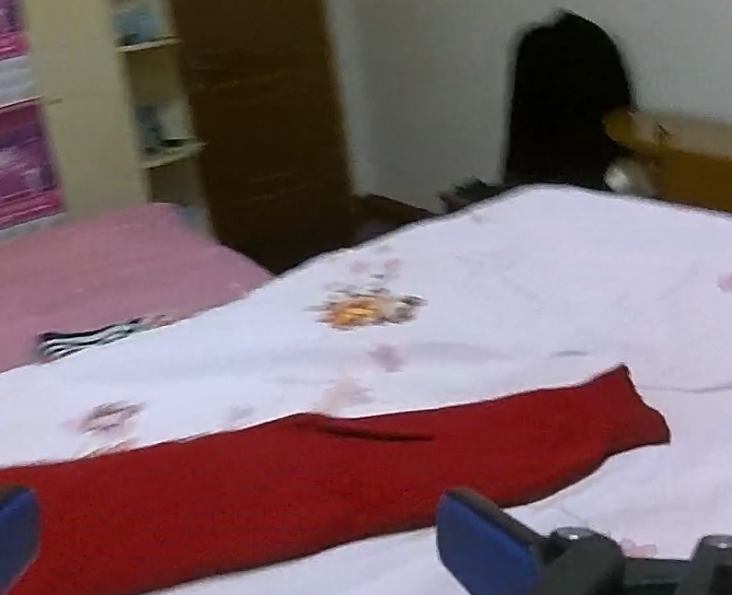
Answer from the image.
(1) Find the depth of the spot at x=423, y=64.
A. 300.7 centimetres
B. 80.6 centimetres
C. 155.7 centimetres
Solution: A
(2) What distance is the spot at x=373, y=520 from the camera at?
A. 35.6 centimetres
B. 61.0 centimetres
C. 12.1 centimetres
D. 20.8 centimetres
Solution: A
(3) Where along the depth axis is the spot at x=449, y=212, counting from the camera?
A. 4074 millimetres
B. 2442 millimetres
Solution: B
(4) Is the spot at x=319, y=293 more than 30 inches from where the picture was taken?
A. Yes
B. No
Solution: B
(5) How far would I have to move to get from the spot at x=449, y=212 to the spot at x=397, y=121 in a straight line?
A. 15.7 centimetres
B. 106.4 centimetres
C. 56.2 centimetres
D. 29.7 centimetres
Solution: B
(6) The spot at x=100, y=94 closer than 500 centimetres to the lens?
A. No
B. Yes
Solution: B
